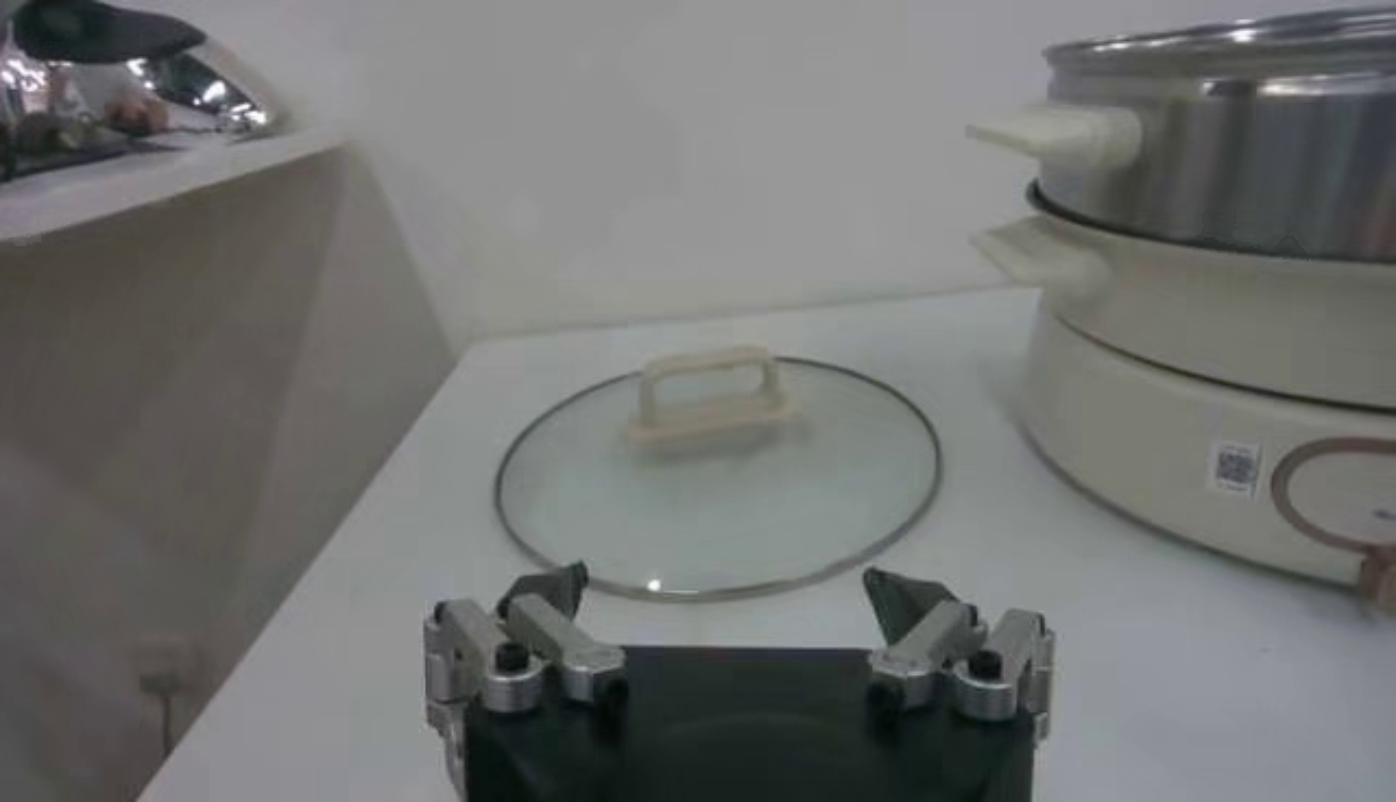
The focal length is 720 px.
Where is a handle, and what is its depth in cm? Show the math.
Pixel: (666, 421)
Edge pixels: (640, 402), (780, 382)
Apparent span = √((780 - 640)² + (402 - 382)²) = 141 px
True span ≈ 8.8 cm
Distance from the camera = focal length · true span / apparent span = 720 · 8.8 / 141 = 44.9 cm
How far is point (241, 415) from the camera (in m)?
0.736
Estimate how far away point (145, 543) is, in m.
0.803
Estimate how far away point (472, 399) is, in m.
0.571
